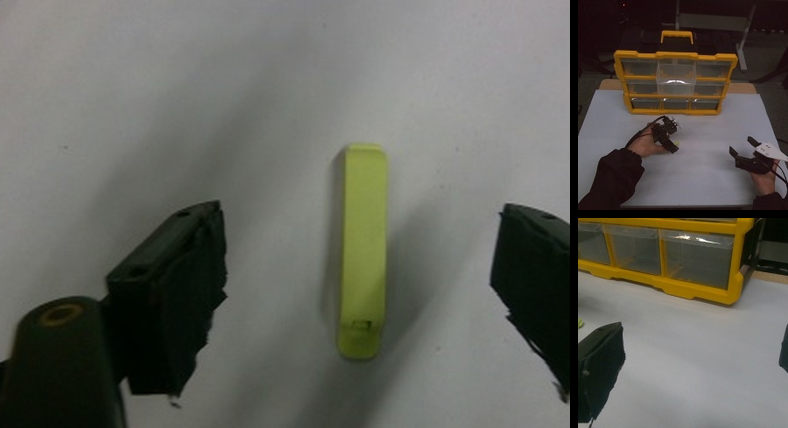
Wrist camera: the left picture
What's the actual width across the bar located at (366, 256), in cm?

1.3 centimeters

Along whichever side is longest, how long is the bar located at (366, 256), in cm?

6.7 centimeters

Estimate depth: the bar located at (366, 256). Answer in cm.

11.9 centimeters

